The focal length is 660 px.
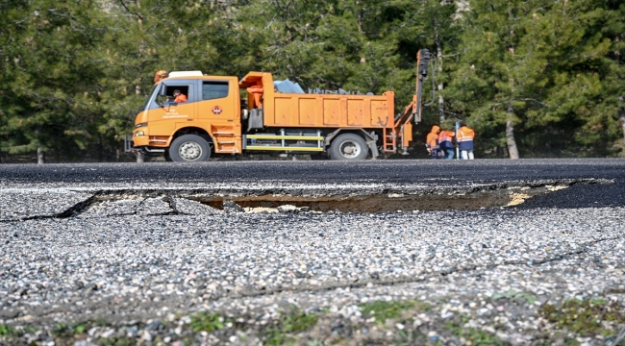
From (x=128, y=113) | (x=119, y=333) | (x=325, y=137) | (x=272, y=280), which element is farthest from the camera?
(x=128, y=113)

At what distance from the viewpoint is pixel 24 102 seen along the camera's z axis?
22.5 metres

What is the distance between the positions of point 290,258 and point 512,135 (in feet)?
76.1

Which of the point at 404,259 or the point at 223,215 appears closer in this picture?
the point at 404,259

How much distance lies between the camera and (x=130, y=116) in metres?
21.8

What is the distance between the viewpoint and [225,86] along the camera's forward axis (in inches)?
612

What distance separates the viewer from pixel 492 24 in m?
25.0

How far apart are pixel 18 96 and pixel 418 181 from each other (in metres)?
18.4

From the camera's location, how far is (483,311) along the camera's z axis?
2.29m

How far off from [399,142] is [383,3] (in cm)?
984

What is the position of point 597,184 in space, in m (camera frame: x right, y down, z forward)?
(3.06, 0.12, 7.04)

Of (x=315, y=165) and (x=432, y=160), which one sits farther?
(x=432, y=160)

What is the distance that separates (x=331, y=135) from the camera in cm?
1633

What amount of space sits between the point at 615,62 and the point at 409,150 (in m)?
8.65

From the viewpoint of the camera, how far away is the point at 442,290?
2.51m

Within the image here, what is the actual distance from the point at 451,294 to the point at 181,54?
65.8ft

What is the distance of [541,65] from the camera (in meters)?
23.5

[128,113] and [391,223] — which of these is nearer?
[391,223]

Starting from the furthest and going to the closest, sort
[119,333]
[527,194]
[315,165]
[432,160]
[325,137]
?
1. [325,137]
2. [432,160]
3. [315,165]
4. [527,194]
5. [119,333]

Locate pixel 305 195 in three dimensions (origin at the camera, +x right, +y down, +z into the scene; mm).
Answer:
(-69, 218, 6324)

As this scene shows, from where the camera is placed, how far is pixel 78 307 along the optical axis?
2.37m

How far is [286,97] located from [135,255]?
1291 cm

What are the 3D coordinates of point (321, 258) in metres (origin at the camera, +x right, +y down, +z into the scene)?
(0.04, 0.40, 3.10)
